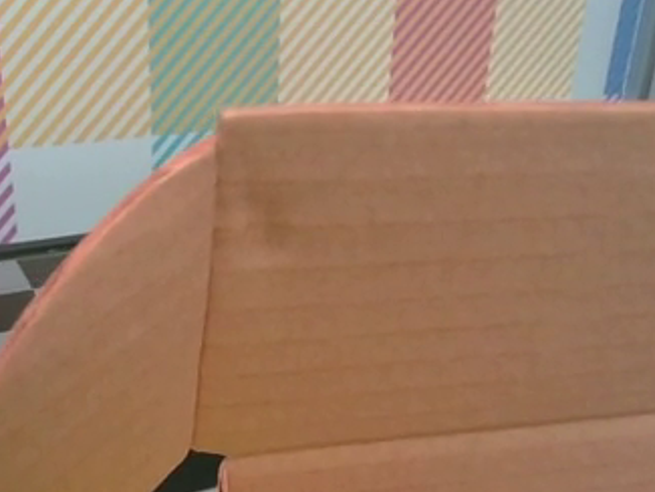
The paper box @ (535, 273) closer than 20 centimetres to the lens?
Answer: yes
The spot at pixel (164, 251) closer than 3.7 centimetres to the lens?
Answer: no
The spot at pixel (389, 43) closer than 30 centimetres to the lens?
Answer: no
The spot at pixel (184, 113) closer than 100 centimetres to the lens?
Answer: yes
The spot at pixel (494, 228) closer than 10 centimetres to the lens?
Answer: yes
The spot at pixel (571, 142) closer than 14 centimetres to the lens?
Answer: yes
